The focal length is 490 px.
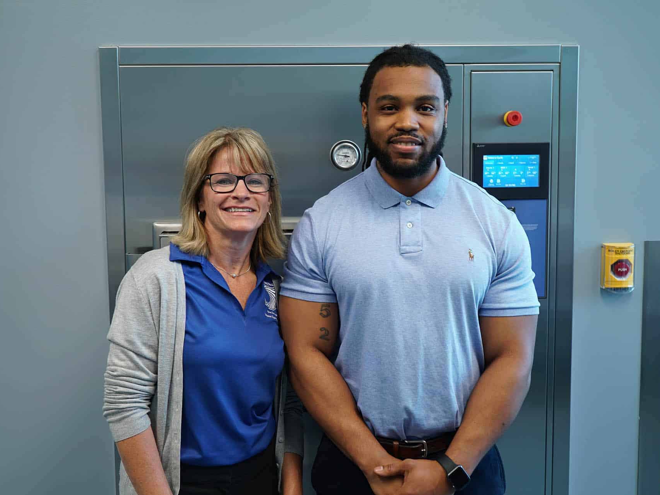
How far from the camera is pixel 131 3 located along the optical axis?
5.09 feet

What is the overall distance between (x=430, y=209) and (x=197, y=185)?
0.61 m

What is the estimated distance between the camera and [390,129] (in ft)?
4.09

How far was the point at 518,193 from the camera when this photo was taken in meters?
1.65

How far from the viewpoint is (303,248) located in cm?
129

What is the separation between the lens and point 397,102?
1243 millimetres

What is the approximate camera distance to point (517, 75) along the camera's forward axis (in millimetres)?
1631

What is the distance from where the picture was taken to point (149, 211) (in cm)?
160

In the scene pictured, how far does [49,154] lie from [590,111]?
1.79 m

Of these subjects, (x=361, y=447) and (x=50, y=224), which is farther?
(x=50, y=224)

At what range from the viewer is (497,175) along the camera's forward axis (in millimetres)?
1648

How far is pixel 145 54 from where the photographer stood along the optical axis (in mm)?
1546

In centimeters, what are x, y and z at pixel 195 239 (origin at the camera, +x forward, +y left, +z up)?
(127, 35, 2)

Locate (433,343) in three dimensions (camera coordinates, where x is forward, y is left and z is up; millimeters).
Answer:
(1220, -254, -236)

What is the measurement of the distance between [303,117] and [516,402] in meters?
1.06

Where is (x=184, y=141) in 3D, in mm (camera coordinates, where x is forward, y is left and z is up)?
(1583, 471, 345)

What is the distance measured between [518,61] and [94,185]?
1.45 meters

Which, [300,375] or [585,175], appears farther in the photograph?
[585,175]

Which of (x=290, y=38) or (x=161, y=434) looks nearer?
(x=161, y=434)

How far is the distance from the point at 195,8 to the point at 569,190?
1366 mm

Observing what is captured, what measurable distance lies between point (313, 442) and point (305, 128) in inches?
42.1
